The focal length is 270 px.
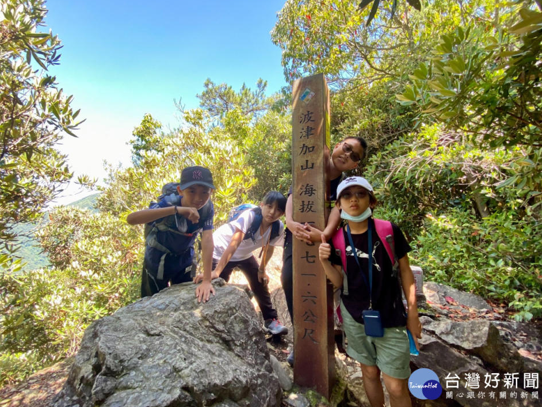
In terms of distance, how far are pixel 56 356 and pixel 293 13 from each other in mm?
9535

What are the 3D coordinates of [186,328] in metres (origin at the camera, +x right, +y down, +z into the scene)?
(-0.67, 0.99, 2.11)

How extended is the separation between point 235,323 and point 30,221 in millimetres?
2796

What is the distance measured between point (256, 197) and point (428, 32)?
7.70m

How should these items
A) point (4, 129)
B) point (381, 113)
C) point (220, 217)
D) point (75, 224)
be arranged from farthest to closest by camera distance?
point (75, 224) > point (381, 113) > point (220, 217) > point (4, 129)

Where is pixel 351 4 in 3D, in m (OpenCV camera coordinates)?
(1.89, -4.67, 6.22)

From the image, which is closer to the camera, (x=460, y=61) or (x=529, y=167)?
(x=460, y=61)

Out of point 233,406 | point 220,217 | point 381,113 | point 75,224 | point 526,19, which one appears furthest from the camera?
point 75,224

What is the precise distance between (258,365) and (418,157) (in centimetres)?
431

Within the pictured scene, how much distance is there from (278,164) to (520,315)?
8.44 meters

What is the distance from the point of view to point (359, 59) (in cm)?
691

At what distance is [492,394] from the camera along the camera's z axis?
2.33 metres

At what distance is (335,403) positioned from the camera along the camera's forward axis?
242 centimetres

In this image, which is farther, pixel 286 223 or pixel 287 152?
pixel 287 152

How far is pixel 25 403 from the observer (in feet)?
8.84

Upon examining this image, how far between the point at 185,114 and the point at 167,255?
213 inches

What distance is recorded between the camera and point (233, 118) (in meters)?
10.1

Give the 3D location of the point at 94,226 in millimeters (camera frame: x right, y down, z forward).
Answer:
(-5340, 690, 8022)

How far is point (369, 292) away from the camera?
192cm

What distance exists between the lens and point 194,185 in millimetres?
2501

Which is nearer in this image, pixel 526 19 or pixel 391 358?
pixel 526 19

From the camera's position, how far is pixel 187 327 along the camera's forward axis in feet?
6.96

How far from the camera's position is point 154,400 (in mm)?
1512
